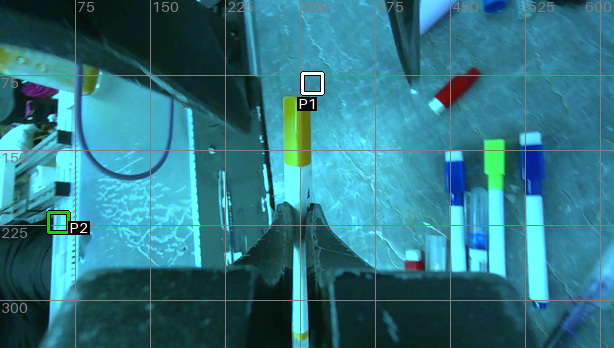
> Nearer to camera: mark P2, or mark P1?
Of mark P2 and mark P1, nearest the camera position is mark P1.
